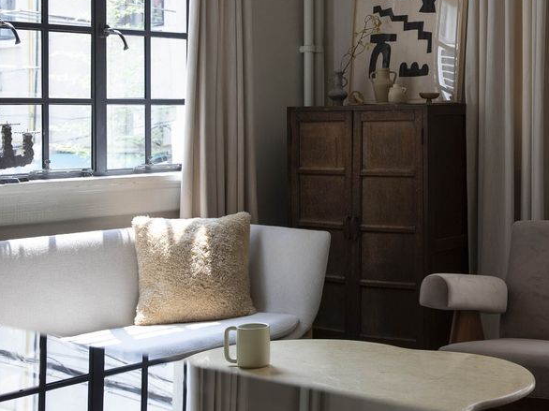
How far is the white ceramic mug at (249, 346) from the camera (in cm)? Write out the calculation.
Endpoints: (222, 346), (270, 346)
Real size ≈ 14.0 cm
Apparent size = 270 - 222 = 48 px
Focal length ≈ 950 px
Depth = focal length · real size / apparent size = 950 · 14.0 / 48 = 277.1 cm
